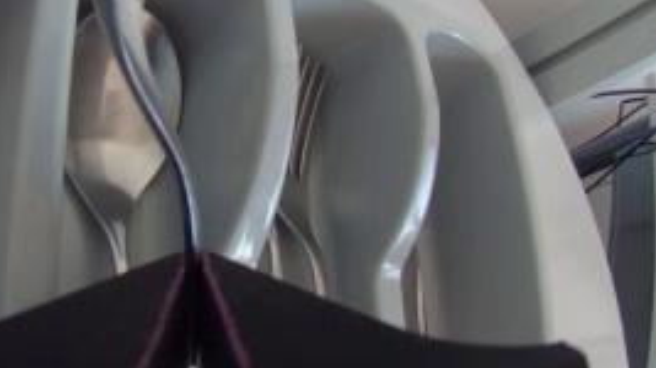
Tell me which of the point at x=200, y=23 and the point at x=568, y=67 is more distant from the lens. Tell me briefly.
The point at x=568, y=67 sits farther back.

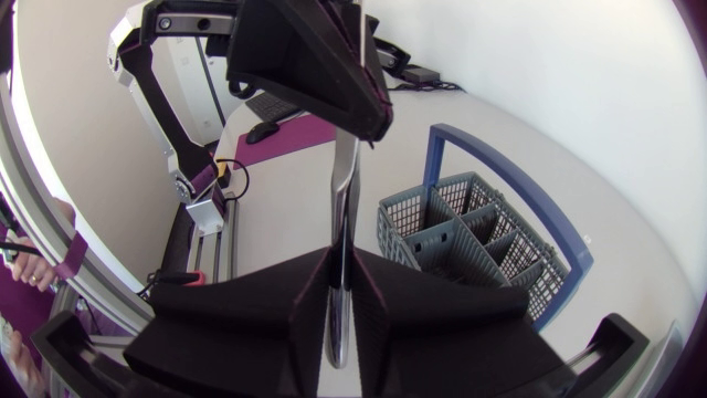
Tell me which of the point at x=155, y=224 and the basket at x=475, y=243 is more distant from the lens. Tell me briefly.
The point at x=155, y=224 sits farther back.

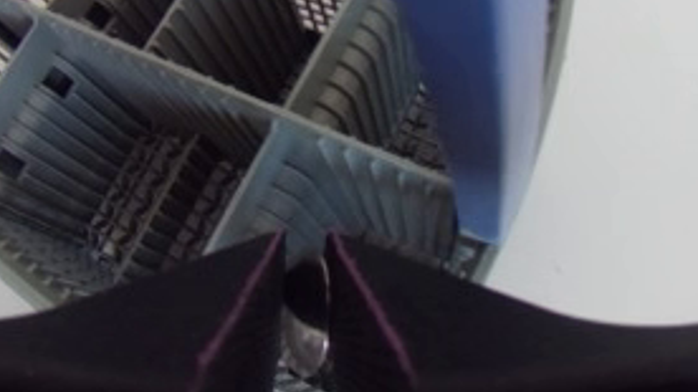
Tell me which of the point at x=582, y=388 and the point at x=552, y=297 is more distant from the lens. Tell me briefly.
The point at x=552, y=297 sits farther back.

